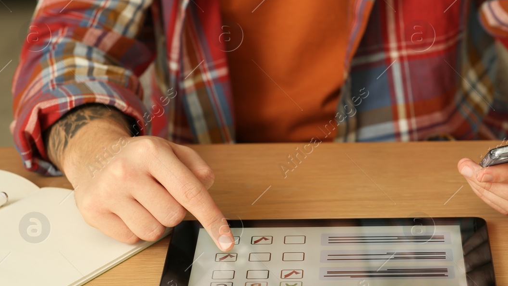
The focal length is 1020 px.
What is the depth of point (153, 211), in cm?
79.0
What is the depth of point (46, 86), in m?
0.943
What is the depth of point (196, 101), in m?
1.165
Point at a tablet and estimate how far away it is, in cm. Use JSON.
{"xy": [330, 270], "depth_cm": 75.7}
